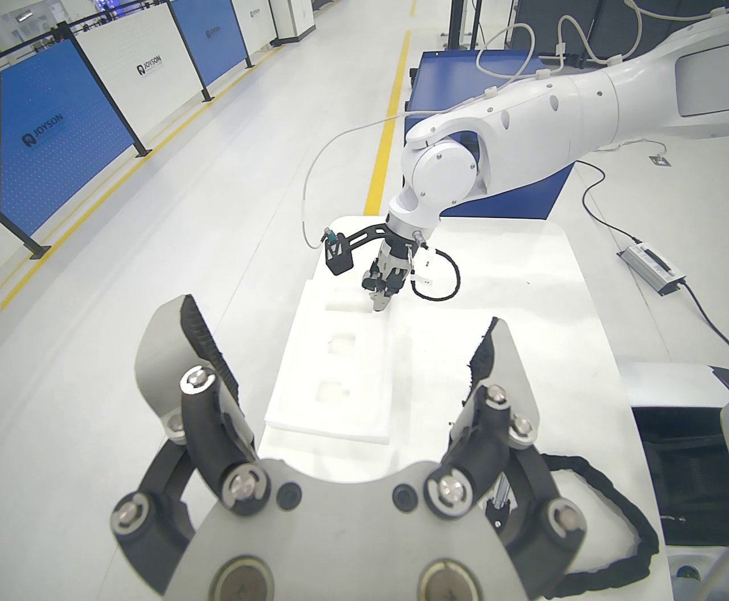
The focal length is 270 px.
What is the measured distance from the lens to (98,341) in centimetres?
140.1

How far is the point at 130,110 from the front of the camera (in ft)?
8.265

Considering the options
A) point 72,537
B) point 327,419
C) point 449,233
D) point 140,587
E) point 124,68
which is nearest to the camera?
point 327,419

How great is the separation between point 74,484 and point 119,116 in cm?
310.4

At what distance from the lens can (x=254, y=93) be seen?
3.407 m

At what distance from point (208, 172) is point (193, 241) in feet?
2.960

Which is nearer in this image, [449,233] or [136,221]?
[449,233]

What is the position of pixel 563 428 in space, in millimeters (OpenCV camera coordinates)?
(337, 193, 409)

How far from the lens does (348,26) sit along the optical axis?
5.199m

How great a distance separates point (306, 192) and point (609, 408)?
1.894m

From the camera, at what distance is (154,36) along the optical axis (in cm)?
255.7

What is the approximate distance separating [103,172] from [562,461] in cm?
380.5

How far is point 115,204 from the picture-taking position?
2234 millimetres

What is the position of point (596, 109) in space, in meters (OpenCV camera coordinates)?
(0.261, -0.206, 0.262)

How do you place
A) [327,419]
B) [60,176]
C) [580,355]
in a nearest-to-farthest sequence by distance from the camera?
[327,419], [580,355], [60,176]

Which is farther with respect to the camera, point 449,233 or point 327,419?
point 449,233

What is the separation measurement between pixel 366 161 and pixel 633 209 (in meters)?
1.746

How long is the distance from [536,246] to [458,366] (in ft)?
1.243

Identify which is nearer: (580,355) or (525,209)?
(580,355)

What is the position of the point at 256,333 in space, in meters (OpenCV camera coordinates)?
(-0.456, 0.138, 1.338)

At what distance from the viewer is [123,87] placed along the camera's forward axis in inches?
93.90

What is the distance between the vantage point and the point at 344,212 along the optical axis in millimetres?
1790

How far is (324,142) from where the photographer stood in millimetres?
2356
